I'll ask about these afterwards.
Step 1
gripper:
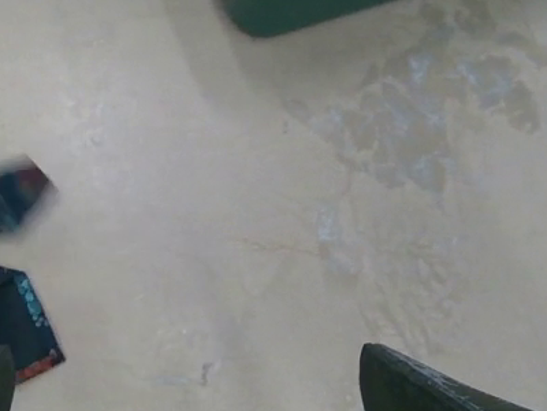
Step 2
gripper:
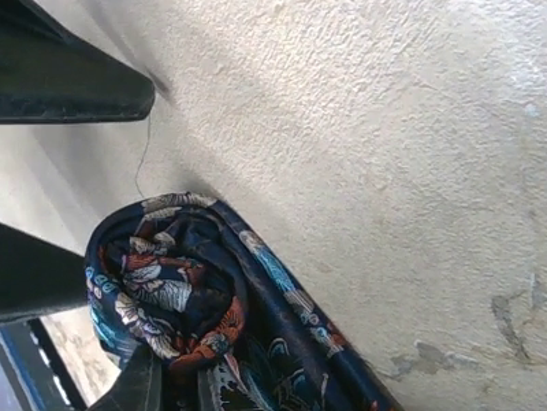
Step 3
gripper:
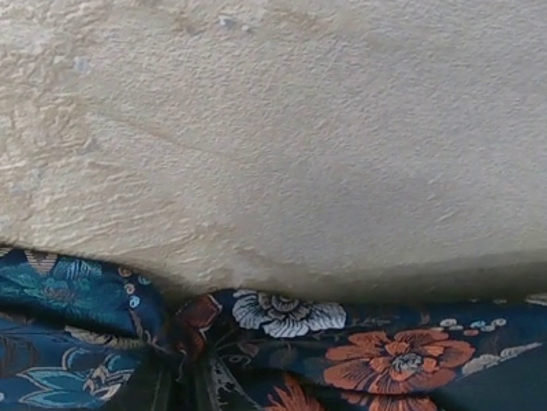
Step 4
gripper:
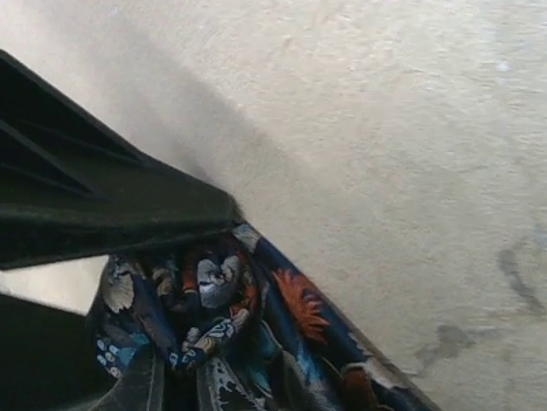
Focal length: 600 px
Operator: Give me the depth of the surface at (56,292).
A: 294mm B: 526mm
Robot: A
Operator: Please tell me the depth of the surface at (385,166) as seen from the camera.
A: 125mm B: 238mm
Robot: A
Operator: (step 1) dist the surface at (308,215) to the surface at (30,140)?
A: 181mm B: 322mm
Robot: A
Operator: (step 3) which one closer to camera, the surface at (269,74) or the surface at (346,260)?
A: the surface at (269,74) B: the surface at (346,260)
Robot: A
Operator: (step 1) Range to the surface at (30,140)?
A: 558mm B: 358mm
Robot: B
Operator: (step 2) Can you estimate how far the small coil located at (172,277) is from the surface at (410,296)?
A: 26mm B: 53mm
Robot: B
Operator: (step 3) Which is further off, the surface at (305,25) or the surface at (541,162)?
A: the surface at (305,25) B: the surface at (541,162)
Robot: B
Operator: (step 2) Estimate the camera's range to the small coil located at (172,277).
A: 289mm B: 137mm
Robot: B
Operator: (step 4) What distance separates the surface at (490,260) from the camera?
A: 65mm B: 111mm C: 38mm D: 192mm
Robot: B
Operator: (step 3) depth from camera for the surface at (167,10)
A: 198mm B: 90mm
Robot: B
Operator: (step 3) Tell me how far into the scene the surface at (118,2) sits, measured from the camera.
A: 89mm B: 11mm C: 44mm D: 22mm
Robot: A
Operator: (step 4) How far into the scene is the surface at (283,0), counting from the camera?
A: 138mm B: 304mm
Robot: A
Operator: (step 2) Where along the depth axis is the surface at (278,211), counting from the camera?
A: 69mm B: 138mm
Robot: B
